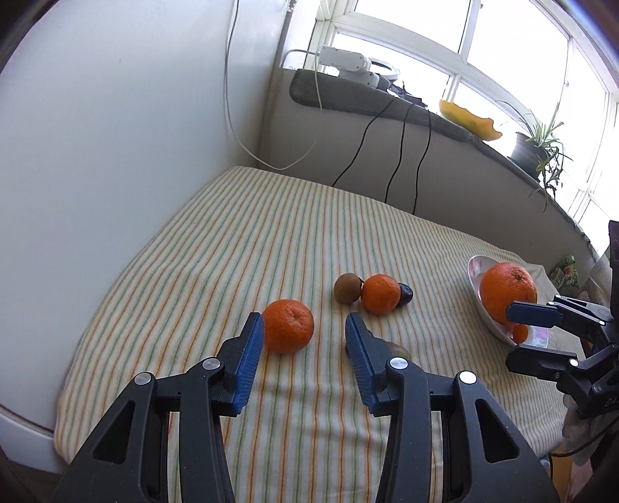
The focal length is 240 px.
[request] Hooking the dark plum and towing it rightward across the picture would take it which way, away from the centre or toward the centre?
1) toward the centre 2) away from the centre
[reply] 2
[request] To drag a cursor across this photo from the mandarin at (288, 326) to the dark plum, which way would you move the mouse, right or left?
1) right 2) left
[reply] 1
